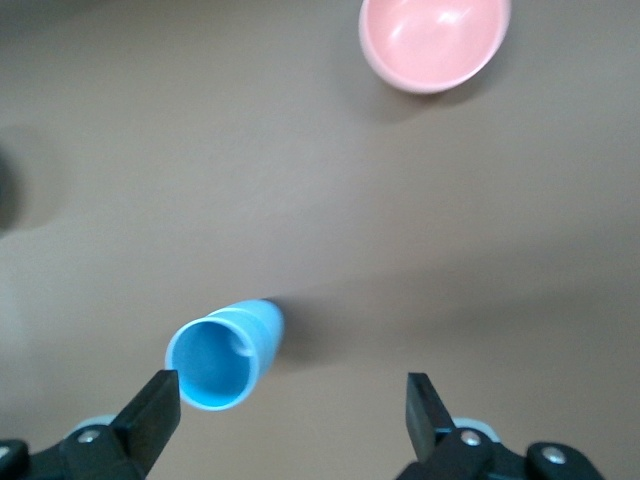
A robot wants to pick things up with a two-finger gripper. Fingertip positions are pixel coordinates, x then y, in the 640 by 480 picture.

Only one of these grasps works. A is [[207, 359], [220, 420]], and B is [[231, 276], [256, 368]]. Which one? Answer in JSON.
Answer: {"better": "A", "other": "finger_hits_object"}

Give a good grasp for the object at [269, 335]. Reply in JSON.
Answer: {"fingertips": [[182, 320], [252, 395]]}

